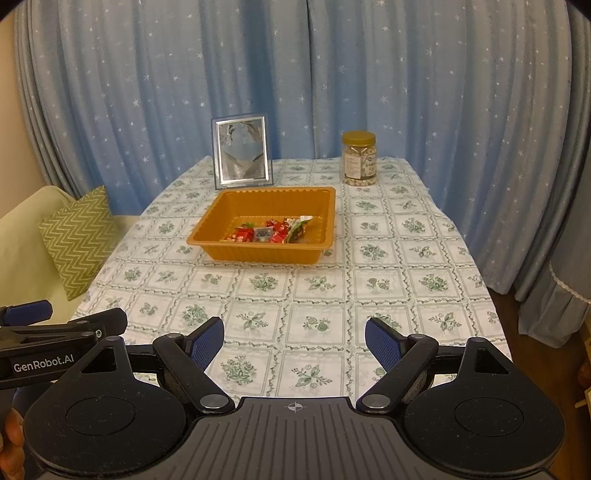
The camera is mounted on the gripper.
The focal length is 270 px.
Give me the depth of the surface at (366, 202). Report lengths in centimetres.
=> The range from the camera to the surface at (366, 202) is 67.4 centimetres.
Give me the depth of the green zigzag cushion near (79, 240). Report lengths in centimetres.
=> The range from the camera to the green zigzag cushion near (79, 240) is 91.7 centimetres.
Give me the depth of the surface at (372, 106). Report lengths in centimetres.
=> The range from the camera to the surface at (372, 106) is 84.9 centimetres.
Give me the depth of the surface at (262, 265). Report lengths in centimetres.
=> The range from the camera to the surface at (262, 265) is 52.7 centimetres.
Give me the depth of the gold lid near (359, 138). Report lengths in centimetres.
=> The range from the camera to the gold lid near (359, 138) is 68.4 centimetres.
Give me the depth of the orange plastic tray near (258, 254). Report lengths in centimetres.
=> The range from the camera to the orange plastic tray near (258, 254) is 51.0 centimetres.
